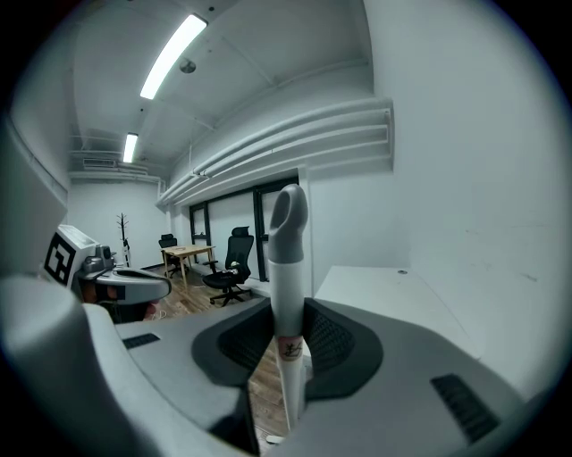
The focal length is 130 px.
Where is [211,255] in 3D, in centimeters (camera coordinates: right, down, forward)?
(-166.7, 53.1, 271.3)

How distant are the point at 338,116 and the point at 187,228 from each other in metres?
4.458

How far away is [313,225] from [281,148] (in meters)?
1.050

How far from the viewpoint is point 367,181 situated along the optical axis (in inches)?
50.02

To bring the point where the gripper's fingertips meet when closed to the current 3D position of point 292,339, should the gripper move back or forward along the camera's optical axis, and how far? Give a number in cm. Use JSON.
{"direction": "back", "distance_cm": 1.8}

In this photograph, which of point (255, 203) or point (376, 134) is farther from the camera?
point (255, 203)

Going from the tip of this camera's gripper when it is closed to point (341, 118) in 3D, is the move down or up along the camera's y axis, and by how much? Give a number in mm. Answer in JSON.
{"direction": "up", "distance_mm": 1098}

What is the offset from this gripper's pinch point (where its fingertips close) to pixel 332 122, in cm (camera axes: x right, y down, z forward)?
(43.5, -108.1, 92.8)

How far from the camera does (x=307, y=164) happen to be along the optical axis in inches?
61.54

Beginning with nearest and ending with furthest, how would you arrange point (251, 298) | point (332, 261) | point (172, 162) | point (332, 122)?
point (332, 122), point (332, 261), point (251, 298), point (172, 162)

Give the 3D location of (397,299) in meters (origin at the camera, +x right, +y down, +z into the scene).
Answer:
(0.510, 0.316, 0.486)

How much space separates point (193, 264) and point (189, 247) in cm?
129.9

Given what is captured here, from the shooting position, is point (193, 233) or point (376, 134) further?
point (193, 233)

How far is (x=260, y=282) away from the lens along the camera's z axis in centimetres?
237.5

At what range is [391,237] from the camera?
47.62 inches

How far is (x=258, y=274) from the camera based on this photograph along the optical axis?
244.3cm

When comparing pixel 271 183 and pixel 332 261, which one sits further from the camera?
pixel 271 183

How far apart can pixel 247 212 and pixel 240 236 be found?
0.550 meters

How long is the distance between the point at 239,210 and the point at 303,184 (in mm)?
1527

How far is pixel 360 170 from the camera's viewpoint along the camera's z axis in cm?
129.2

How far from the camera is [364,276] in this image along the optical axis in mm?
797

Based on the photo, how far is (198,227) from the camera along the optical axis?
11.494 feet

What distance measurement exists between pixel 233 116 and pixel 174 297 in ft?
11.306

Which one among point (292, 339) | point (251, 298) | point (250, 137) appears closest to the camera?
point (292, 339)

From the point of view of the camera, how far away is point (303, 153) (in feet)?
5.188

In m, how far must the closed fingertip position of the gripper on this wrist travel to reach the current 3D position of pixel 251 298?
2.208

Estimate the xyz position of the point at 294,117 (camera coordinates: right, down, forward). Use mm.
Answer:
(64, -1036, 1007)
